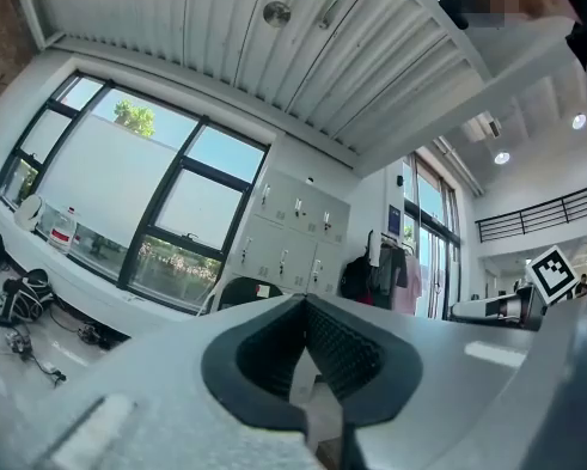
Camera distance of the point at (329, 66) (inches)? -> 48.5 inches
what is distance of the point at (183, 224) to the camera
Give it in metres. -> 1.728 metres
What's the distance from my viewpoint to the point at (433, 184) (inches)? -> 166.9 inches
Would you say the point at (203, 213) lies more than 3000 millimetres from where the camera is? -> No
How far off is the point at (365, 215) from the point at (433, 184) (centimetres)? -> 373.7 centimetres
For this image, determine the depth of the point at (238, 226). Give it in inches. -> 75.1 inches
